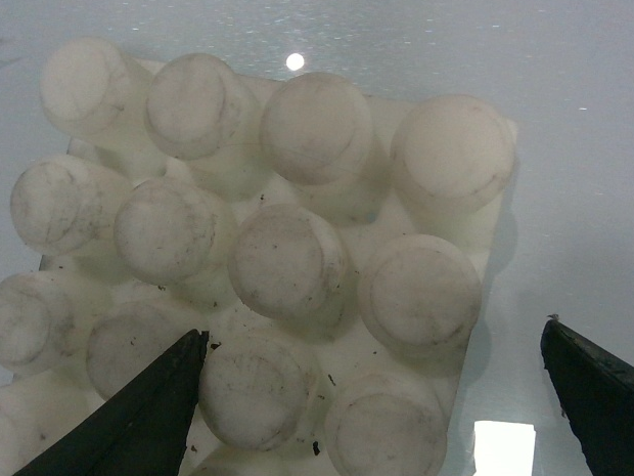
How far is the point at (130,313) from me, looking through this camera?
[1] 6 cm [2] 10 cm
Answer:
2
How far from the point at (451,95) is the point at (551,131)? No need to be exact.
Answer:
4 cm
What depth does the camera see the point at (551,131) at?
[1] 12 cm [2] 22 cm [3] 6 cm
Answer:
1
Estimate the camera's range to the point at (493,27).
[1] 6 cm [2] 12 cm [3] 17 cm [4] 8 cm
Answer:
2
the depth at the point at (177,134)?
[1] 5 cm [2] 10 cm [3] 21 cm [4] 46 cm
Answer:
2
